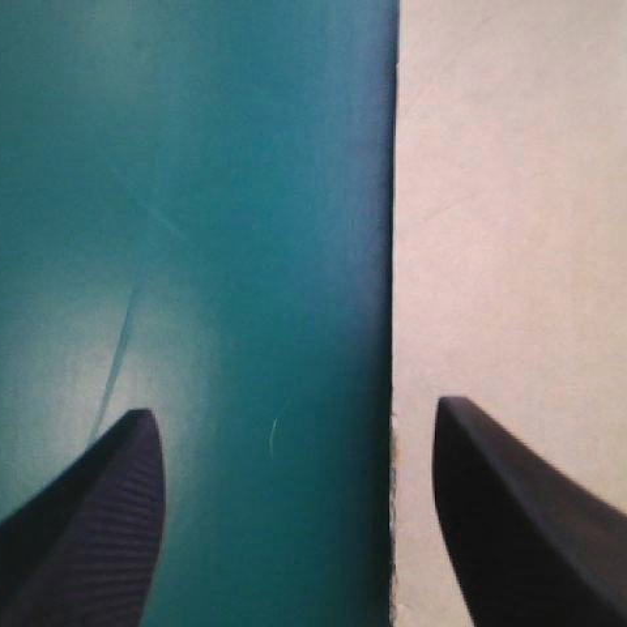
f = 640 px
Input: Does the extended centerline of the gripper come within 1 in of the teal-green cover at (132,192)?
Output: No.
Input: how much further does the gripper need to advance to be level with the teal-green cover
Roughly is fine. Reply in plain English.
Output: 7 in ahead.
